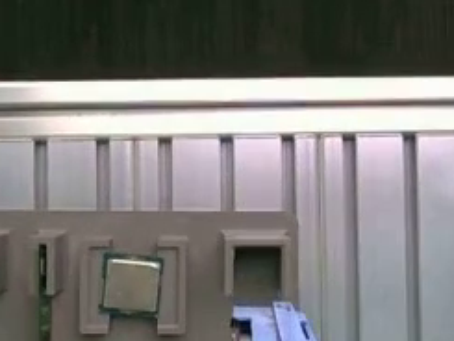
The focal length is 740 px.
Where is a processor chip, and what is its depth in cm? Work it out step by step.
Pixel: (128, 275)
Edges: (103, 282), (160, 287)
Apparent size = √((160 − 103)² + (287 − 282)²) = 57 px
Actual size ≈ 3.5 cm
Depth = focal length × actual size ÷ apparent size = 740 × 3.5 ÷ 57 = 45.4 cm
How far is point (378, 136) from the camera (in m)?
0.479
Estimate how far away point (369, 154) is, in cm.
47.8
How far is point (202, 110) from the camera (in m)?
0.474
